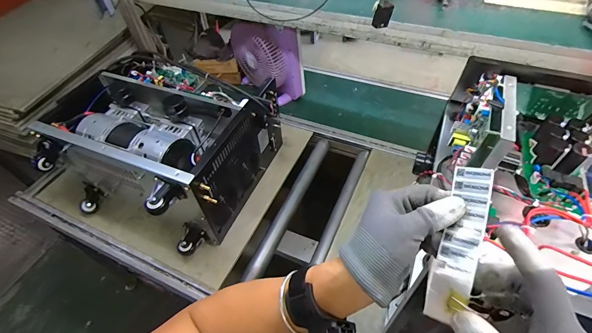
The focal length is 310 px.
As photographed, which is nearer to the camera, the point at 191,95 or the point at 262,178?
the point at 191,95

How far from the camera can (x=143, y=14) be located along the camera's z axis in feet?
4.171

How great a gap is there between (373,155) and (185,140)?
0.595 metres

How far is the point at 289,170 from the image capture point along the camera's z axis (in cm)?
103.4

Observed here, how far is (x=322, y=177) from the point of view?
1105 mm

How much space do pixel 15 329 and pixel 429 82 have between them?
2.304 metres

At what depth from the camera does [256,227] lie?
89.4cm

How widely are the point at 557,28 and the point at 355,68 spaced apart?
0.832m

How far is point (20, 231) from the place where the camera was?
1.898 m

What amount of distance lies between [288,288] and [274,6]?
0.823 metres

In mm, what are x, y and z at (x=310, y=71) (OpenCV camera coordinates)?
(61, -406, 1342)

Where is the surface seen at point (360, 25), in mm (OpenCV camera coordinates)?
(168, -366, 811)

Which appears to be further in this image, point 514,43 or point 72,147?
point 72,147

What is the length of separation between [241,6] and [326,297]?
89.0cm

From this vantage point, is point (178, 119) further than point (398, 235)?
Yes

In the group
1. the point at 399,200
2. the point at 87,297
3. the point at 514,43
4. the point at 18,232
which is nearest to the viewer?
the point at 399,200

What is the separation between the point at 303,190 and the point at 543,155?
60.3 cm

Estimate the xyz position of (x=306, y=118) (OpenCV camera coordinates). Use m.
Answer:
(0.041, -0.182, 1.193)

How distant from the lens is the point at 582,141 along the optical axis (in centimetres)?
58.2

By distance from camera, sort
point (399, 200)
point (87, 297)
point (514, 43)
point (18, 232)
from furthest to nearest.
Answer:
point (18, 232) > point (87, 297) > point (514, 43) > point (399, 200)

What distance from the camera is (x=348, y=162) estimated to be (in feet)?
3.540

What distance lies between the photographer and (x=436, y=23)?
0.796m

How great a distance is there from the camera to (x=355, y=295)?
28.3cm
